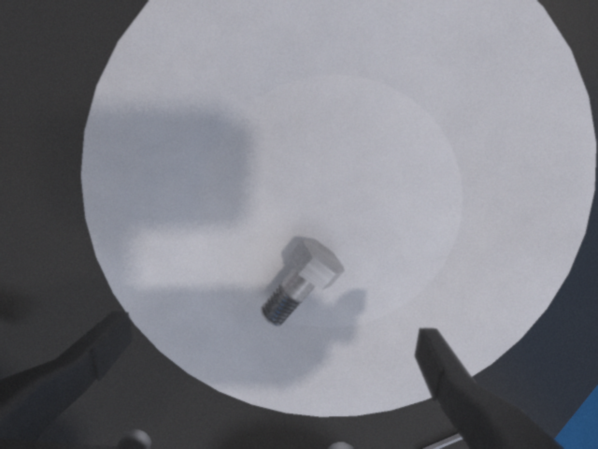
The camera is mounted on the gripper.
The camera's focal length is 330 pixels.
What is the distance between the camera and the bolt @ 296,286 (millimetres)? A rough figure will do. Number only.
Answer: 128
How far do you reckon the bolt @ 296,286 is from the plate @ 346,161 (millimetres)? A rough figure will do. Number only.
Answer: 52
What's the depth of pixel 384,448 in this frame (millimetres)? A rough figure will do. Number only.
Answer: 178
